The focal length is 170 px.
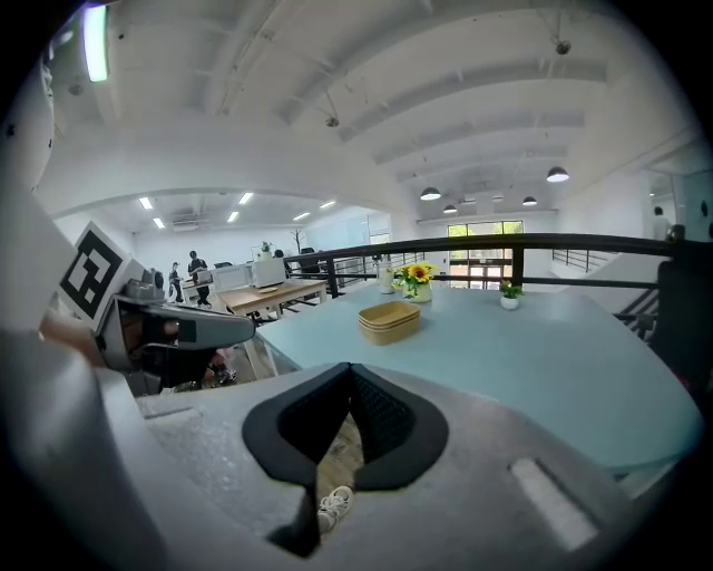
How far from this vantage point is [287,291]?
120.1cm

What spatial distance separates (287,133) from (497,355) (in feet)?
12.568

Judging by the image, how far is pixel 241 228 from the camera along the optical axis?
421.1cm

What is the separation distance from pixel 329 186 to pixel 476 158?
3.855 meters

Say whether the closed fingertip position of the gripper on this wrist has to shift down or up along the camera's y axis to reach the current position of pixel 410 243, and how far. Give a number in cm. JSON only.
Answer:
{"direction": "up", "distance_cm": 29.8}

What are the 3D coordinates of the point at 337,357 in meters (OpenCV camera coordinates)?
(-0.038, 0.177, 0.383)

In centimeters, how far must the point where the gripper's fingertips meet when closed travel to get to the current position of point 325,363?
29.6

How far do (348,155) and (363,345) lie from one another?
4.322 meters

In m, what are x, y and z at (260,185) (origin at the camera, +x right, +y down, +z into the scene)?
(-1.443, -1.511, 2.229)

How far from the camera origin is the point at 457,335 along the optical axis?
0.397 m

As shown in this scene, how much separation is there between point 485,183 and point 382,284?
18.888ft

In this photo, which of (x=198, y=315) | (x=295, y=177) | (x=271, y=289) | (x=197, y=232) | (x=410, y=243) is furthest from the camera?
(x=197, y=232)

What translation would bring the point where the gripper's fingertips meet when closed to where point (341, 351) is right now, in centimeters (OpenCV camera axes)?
(-2.2, 11.8, 29.8)

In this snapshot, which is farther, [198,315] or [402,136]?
[402,136]

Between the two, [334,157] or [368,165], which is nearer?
[334,157]

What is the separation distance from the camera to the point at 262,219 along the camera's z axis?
14.358 feet

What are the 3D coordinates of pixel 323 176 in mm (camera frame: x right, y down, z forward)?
(-591, -2129, 3051)

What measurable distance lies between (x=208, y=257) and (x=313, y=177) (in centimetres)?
351.9

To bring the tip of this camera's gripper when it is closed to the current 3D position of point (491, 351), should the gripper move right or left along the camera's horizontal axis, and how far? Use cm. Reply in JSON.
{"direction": "right", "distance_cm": 31.5}

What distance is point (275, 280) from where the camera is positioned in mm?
1539

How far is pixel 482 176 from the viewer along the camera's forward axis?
3.726m

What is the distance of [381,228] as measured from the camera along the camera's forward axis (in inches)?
215.72

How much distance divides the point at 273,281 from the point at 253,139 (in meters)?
2.454

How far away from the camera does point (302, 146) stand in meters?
2.611

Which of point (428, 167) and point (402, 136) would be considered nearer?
point (402, 136)

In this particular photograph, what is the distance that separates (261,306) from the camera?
1.052m

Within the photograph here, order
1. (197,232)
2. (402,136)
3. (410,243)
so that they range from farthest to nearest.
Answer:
(197,232) > (402,136) > (410,243)
